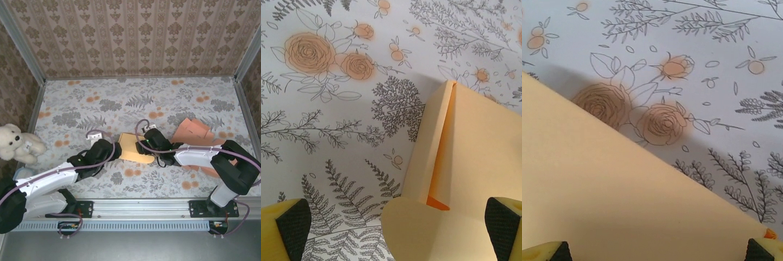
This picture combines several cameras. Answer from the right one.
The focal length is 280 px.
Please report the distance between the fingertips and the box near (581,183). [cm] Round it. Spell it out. Four centimetres.
